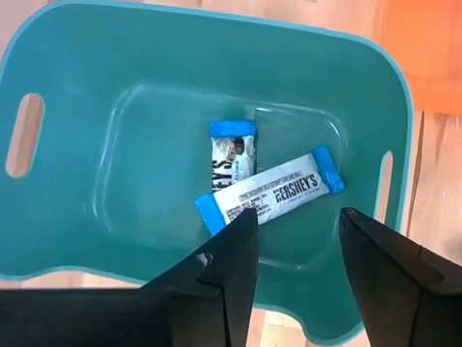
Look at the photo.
Horizontally, the orange tray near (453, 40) is offset from the gripper to the right.
Projected onto the approach axis, the distance from the fingertips to the orange tray comes to 14.8 centimeters.
